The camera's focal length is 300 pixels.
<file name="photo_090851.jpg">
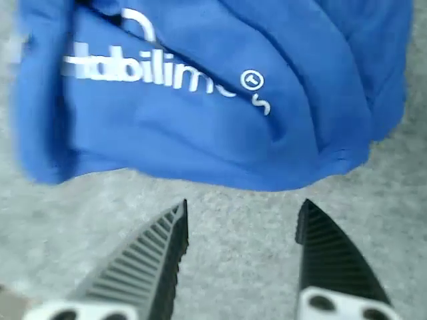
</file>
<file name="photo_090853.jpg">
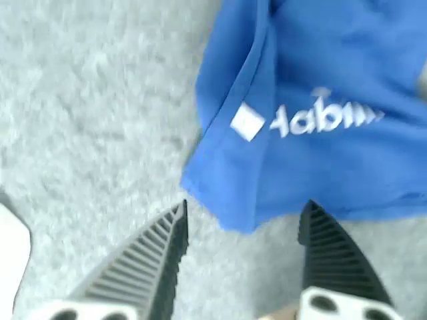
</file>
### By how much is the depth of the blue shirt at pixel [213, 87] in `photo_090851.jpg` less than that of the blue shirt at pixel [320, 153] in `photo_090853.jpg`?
7.6 cm

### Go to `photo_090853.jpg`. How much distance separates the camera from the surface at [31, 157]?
24.4 cm

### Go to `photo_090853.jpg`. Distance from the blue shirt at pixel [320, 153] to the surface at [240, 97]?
7.6 cm

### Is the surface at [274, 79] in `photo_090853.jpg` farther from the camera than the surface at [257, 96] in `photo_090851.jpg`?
yes

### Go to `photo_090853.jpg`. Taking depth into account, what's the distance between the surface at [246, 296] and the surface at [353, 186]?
12.8 cm

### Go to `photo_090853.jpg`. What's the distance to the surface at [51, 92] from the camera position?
23.3 cm

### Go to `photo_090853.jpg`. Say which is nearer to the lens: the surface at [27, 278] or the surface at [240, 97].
the surface at [240, 97]

